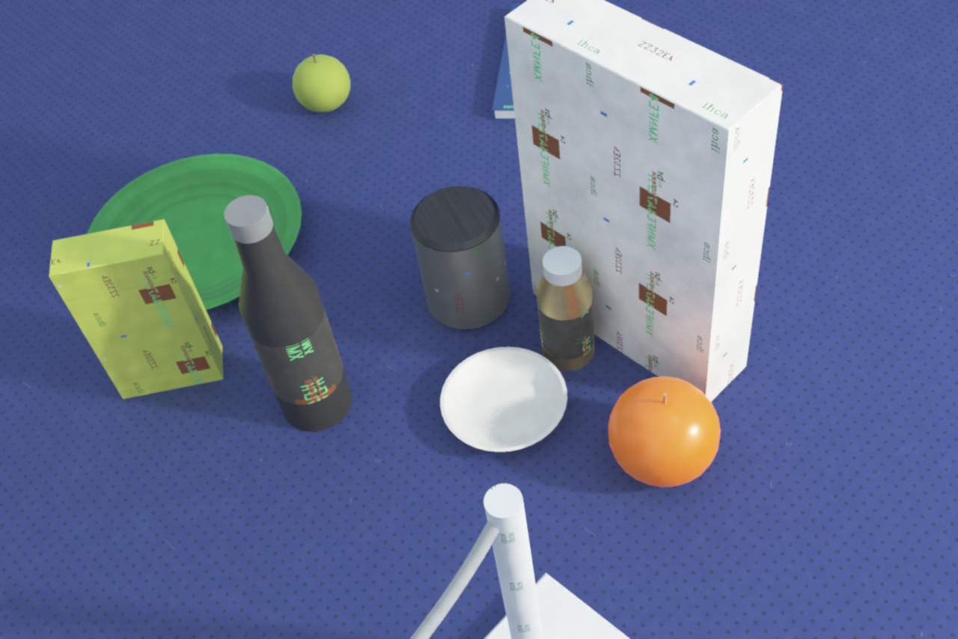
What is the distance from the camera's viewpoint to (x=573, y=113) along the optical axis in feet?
2.600

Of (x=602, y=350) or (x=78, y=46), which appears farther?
(x=78, y=46)

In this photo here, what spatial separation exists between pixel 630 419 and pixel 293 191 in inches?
17.18

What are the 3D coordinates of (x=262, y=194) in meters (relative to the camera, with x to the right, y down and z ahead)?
(-0.212, -0.123, 1.111)

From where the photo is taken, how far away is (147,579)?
0.870 meters

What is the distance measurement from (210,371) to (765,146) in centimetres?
50.4

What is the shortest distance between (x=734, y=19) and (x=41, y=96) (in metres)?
0.768

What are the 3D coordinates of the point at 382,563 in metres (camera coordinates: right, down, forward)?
(-0.073, 0.184, 0.858)

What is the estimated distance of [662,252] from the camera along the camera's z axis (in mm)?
820

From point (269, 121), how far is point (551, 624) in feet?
2.108

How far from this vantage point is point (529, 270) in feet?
3.372

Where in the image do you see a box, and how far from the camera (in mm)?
(138, 307), 899 mm

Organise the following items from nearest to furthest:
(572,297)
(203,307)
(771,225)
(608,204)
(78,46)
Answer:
(608,204) → (572,297) → (203,307) → (771,225) → (78,46)

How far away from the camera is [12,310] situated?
1063 millimetres

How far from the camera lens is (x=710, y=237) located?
2.514 ft

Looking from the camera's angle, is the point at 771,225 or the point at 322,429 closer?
the point at 322,429

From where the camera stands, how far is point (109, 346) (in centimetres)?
92.8

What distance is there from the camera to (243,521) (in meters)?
0.893
